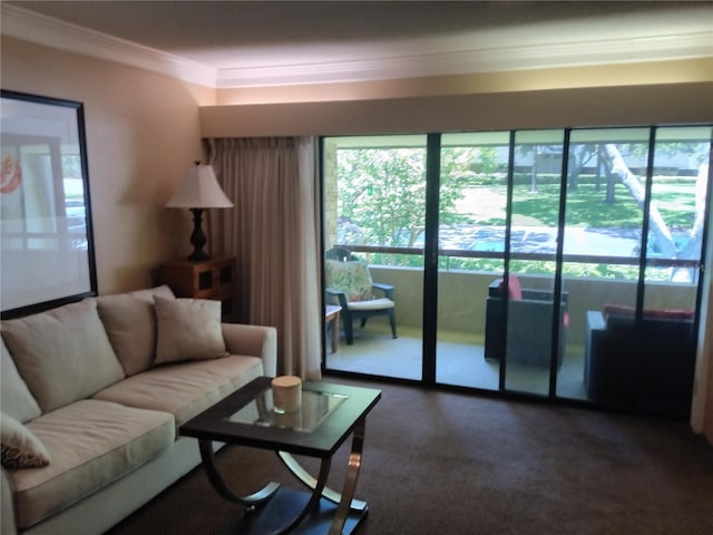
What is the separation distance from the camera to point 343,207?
4.44m

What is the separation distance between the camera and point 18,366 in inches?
105

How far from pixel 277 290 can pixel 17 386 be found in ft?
6.91

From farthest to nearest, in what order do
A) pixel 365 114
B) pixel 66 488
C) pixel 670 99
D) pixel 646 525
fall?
pixel 365 114 → pixel 670 99 → pixel 646 525 → pixel 66 488

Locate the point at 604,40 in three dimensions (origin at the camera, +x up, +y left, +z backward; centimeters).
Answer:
(144, -158, -348)

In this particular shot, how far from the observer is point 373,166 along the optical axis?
169 inches

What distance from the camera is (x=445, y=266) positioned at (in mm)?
4199

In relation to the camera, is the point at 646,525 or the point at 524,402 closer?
the point at 646,525

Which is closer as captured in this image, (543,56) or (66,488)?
(66,488)

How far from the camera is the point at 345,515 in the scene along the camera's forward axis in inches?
93.8

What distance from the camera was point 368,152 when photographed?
4281 mm

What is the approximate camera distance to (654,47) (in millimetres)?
3449

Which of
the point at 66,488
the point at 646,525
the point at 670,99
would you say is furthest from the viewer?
the point at 670,99

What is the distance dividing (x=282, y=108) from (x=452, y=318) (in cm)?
207

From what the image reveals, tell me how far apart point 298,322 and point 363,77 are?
197cm

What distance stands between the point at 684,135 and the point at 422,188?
175cm

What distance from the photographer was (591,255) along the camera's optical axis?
3789 millimetres

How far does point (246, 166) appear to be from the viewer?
439 centimetres

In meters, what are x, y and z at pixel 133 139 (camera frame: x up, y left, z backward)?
(0.87, 1.52, -3.71)

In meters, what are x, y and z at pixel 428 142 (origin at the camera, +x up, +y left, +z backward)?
(0.93, -0.53, -4.06)

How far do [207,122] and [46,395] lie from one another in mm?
2449

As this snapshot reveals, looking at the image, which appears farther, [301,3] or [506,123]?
[506,123]

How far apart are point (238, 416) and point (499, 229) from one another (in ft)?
7.86
